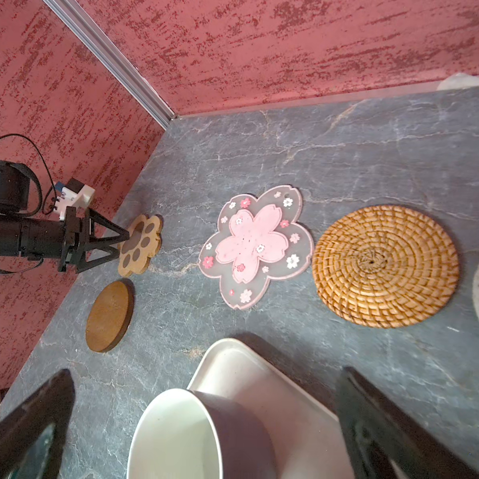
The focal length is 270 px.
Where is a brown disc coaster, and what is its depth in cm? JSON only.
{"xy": [385, 260], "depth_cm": 23.1}
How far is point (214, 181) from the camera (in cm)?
44.1
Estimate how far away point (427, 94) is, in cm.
27.8
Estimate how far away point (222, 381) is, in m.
0.274
